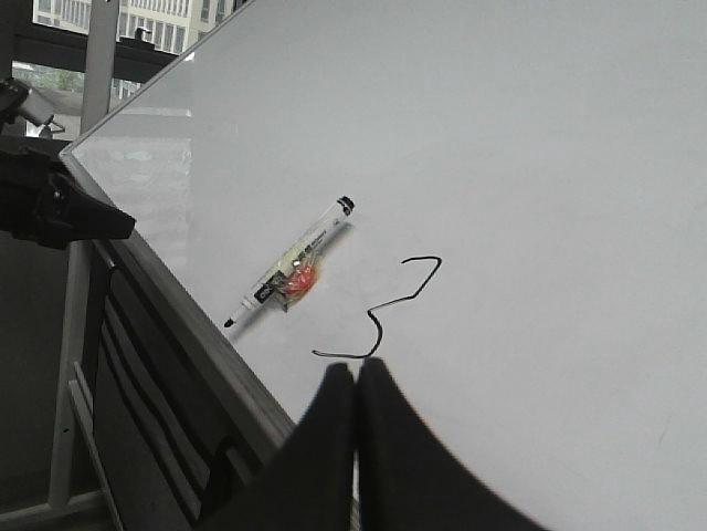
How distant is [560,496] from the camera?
0.865 ft

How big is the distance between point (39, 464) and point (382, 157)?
1.029 metres

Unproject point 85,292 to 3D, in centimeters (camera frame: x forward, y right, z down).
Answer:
(94.1, -47.0, 6.7)

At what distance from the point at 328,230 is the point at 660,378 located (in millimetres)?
247

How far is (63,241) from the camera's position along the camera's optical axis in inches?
16.49

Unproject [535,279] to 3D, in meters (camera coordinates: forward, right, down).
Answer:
(0.341, 0.111, 0.016)

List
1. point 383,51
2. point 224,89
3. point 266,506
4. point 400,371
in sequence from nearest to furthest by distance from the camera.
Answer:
point 266,506
point 400,371
point 383,51
point 224,89

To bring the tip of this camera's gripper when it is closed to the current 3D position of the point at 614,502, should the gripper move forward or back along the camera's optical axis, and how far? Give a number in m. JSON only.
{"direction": "forward", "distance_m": 0.135}

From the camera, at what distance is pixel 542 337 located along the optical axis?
314 mm

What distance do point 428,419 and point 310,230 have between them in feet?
0.587

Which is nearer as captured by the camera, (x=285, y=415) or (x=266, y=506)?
(x=266, y=506)

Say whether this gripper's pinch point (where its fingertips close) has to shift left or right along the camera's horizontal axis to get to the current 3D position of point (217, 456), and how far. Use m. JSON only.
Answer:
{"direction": "left", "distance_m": 0.113}

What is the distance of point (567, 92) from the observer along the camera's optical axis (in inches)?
16.87

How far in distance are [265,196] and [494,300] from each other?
10.80 inches

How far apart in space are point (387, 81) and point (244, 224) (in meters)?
0.209

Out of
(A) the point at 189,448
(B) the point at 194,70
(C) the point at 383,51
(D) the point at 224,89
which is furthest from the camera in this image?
(B) the point at 194,70

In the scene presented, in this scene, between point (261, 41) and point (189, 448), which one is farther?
point (261, 41)

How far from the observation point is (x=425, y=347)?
0.345 meters

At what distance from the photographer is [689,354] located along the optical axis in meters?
0.275

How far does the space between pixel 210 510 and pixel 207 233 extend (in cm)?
25.0

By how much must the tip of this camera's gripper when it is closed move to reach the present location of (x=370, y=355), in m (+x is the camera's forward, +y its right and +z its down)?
(0.241, 0.008, 0.036)

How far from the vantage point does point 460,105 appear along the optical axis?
0.482 meters

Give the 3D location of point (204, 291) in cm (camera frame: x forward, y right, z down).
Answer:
(48.2, -13.6, 3.3)

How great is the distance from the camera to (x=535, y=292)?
33.5 centimetres

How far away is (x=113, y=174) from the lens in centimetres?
73.3

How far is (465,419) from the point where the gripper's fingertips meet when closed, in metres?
0.207

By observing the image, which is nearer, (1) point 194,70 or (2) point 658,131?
(2) point 658,131
